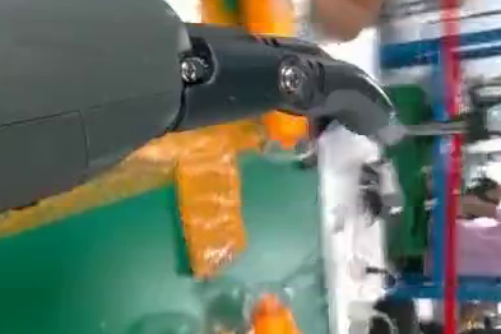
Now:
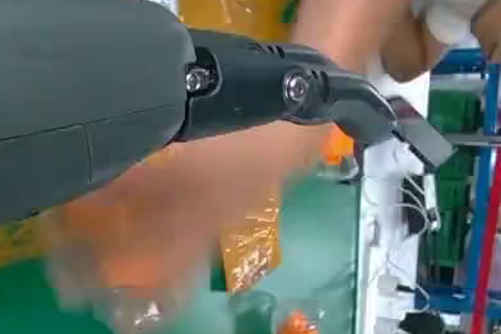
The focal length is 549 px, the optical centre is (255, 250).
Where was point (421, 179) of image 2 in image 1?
[379, 164]
